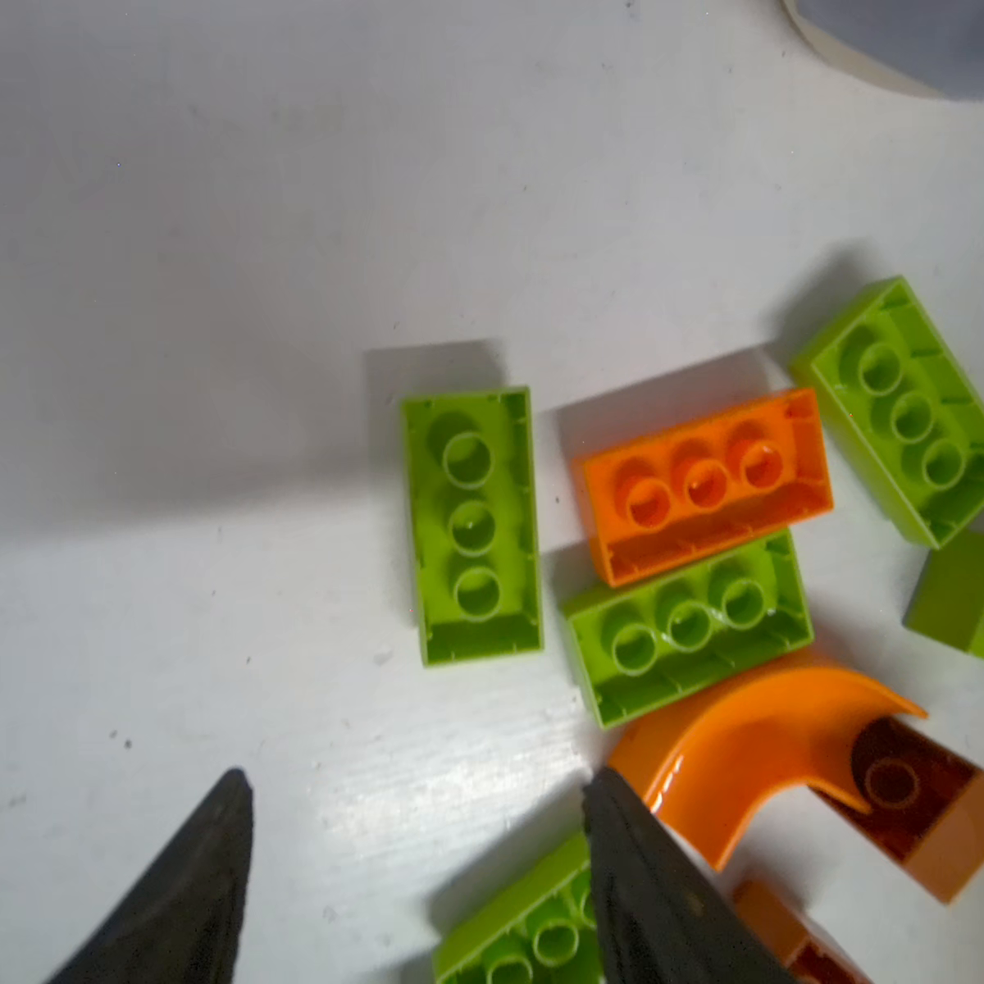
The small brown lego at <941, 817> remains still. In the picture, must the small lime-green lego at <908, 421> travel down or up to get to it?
Down
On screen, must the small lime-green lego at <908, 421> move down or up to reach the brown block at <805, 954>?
Down
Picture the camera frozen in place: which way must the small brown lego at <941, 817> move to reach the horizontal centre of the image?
Left
